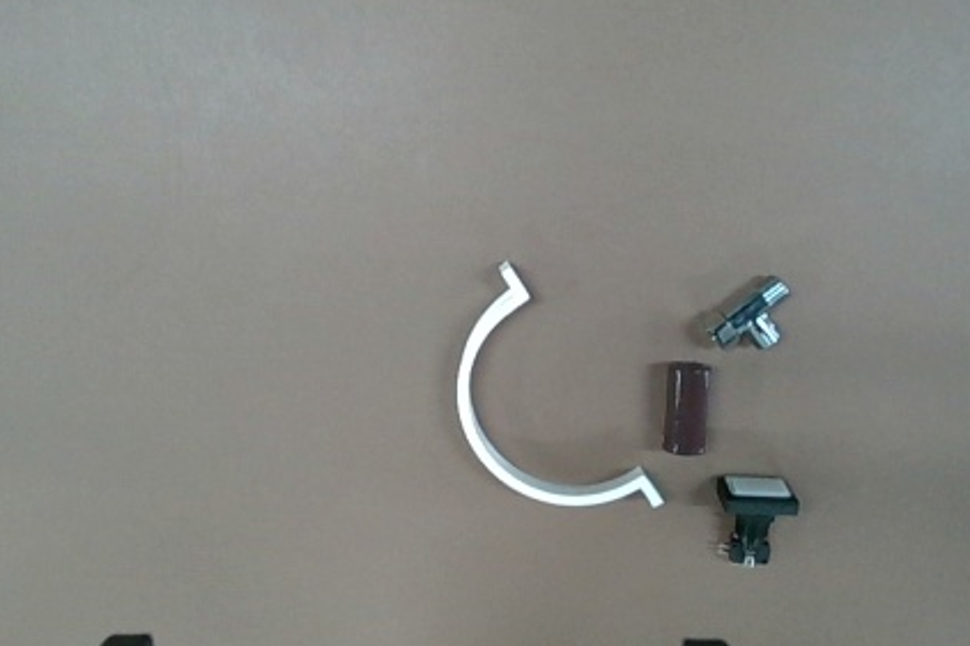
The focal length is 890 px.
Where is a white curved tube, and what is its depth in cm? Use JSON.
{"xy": [633, 481], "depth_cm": 62.4}
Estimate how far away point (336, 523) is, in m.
0.660
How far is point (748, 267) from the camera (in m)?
0.612
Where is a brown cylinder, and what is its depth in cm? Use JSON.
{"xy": [688, 378], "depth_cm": 60.7}
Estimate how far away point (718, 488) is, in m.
0.634
